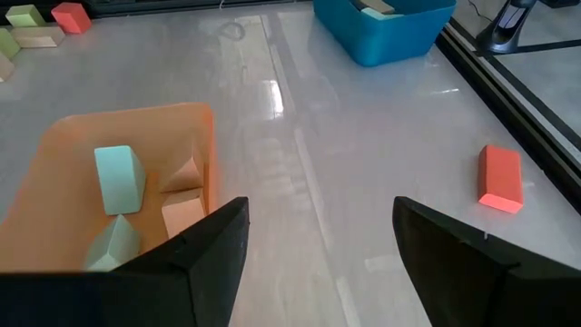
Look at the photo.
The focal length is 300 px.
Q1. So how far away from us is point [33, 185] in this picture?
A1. 19.8cm.

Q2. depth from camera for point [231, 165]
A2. 28.7cm.

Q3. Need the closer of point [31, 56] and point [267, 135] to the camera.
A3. Point [267, 135].

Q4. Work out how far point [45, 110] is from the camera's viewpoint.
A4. 33.7cm.

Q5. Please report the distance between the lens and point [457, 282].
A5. 7.0cm.

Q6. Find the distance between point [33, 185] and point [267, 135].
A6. 19.4cm.

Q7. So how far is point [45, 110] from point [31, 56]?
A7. 13.0cm.

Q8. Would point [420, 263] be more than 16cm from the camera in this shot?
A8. No.

